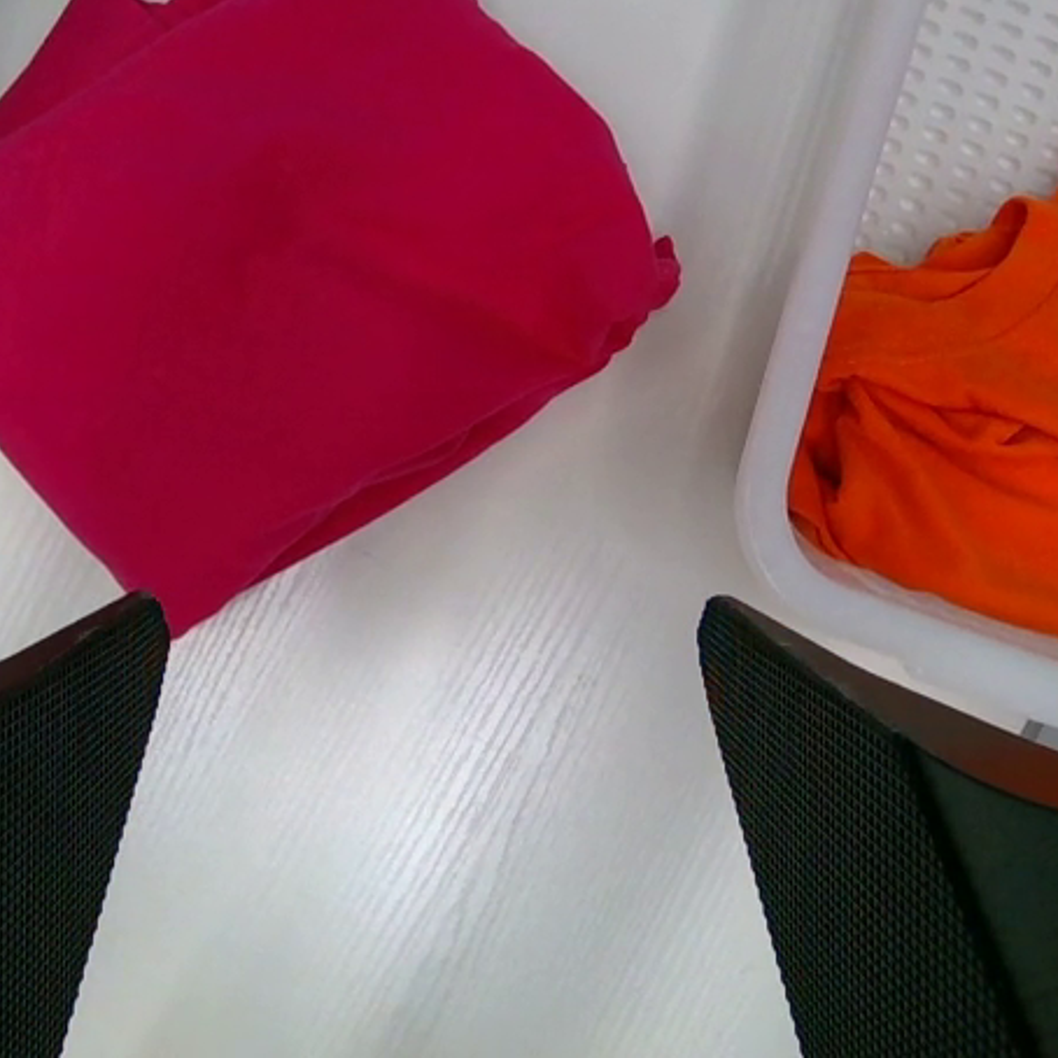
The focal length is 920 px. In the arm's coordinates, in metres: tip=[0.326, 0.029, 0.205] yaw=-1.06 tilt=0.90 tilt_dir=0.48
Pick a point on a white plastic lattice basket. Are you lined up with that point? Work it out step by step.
White plastic lattice basket: at (1042, 33)
Where the gripper would land if lowered straight down: (414, 560)
Error right in the image ≈ 0.239 m
Error up in the image ≈ 0.203 m
Image right, in the arm's axes = (cos(yaw), sin(yaw)) = (cos(-1.06), sin(-1.06)) = (0.489, -0.872)
Image up, in the arm's axes = (-sin(yaw), cos(yaw)) = (0.872, 0.489)
Move = error right × image right + error up × image up = 0.239 × (0.489, -0.872) + 0.203 × (0.872, 0.489) = (0.294, -0.109) m
Target = tip + move = (0.326, 0.029) + (0.294, -0.109) = (0.620, -0.080) m
Length of the move = √(0.294² + (-0.109)²) = 0.314 m
Lined up (within 0.02 m)? 0.314 ≥ 0.02, so no
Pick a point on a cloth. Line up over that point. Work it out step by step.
Cloth: at (283, 236)
Where the gripper would land if lowered straight down: (414, 560)
Error right in the image ≈ -0.044 m
Error up in the image ≈ 0.107 m
Image right, in the arm's axes = (cos(yaw), sin(yaw)) = (cos(-1.06), sin(-1.06)) = (0.489, -0.872)
Image up, in the arm's axes = (-sin(yaw), cos(yaw)) = (0.872, 0.489)
Move = error right × image right + error up × image up = -0.044 × (0.489, -0.872) + 0.107 × (0.872, 0.489) = (0.072, 0.091) m
Target = tip + move = (0.326, 0.029) + (0.072, 0.091) = (0.398, 0.120) m
Length of the move = √(0.072² + 0.091²) = 0.116 m
Lined up before moving (within 0.02 m)? 0.116 ≥ 0.02, so no
